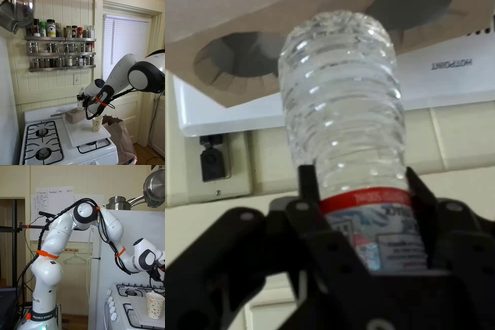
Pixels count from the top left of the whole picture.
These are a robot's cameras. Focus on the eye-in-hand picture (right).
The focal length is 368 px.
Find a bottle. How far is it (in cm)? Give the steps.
Position in the image: (344, 104)
Edges: (291, 154), (404, 137)
Size in the image = sqrt((404 - 291)**2 + (154 - 137)**2) = 114 px
Real size ~ 5.0 cm
Depth = focal length * real size / size in the image = 368 * 5.0 / 114 = 16.1 cm
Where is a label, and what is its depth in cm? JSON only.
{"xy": [379, 229], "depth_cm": 12.7}
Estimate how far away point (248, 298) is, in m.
0.117
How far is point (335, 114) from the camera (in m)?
0.155
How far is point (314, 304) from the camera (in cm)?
8.6
